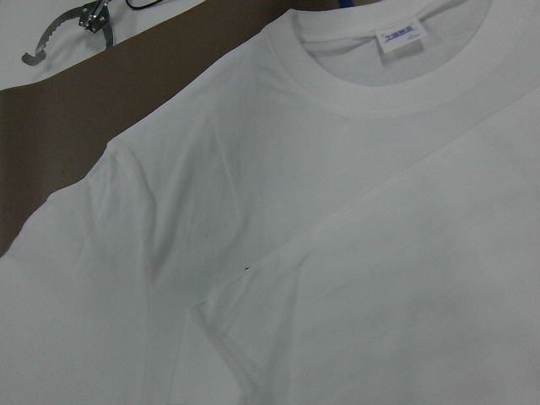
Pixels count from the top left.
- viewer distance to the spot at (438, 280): 22.8 cm
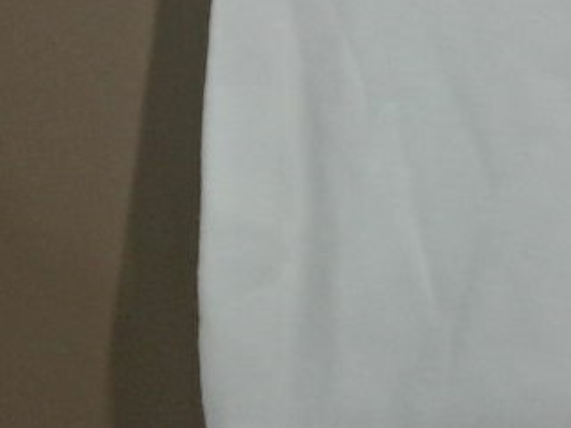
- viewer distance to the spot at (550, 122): 20.4 cm
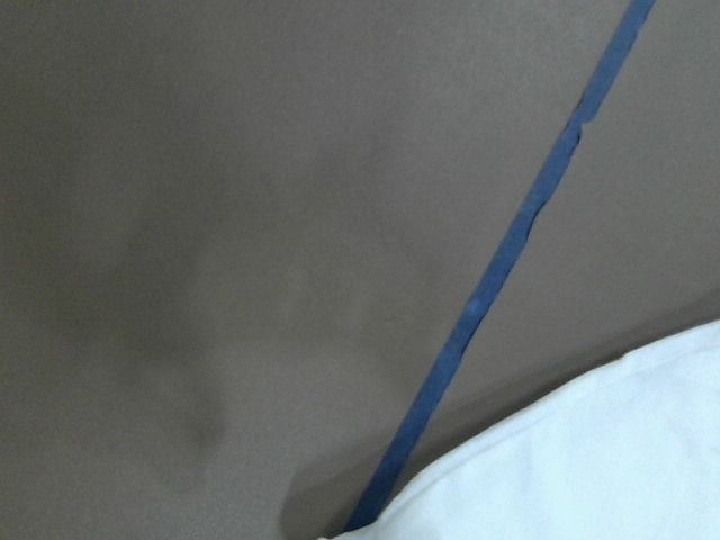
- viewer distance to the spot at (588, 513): 21.3 cm
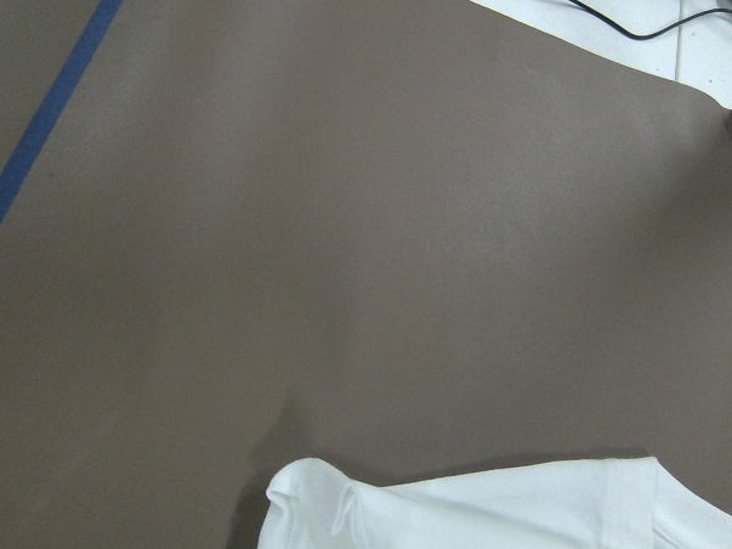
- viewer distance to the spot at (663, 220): 32.7 cm
